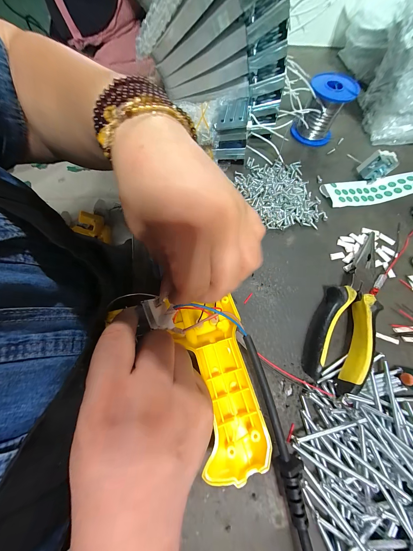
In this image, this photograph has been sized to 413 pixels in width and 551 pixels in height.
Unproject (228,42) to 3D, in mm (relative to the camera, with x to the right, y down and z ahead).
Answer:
(24, -261, 216)

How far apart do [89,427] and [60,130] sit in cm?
21.7

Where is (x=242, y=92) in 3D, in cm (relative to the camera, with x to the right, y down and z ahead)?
(4.6, -23.8, 25.0)

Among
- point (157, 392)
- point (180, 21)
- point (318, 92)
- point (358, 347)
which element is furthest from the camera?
point (318, 92)

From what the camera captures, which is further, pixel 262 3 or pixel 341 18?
pixel 341 18

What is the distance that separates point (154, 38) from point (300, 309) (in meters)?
0.35

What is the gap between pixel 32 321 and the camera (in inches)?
5.24

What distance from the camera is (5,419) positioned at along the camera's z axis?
10.3cm

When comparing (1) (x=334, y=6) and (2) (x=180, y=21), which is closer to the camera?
(2) (x=180, y=21)

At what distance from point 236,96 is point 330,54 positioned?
1.420ft

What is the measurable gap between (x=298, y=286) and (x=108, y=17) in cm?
89.7

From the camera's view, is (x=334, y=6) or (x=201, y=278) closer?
(x=201, y=278)

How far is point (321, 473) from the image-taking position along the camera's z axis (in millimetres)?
153

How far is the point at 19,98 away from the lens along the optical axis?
0.17 meters

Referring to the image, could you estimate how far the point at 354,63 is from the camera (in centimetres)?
38.6

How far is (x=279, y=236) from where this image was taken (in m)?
0.24

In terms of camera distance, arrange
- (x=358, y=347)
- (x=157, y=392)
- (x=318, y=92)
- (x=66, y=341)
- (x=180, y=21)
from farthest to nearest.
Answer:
(x=318, y=92) → (x=180, y=21) → (x=358, y=347) → (x=66, y=341) → (x=157, y=392)

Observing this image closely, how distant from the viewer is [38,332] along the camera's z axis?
0.13 meters

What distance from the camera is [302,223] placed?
0.825 feet

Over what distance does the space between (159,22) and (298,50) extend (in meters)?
0.41

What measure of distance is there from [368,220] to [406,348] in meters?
0.16

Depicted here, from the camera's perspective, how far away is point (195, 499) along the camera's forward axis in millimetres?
150

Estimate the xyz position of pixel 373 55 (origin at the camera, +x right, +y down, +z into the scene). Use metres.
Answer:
(0.306, -0.403, 0.353)
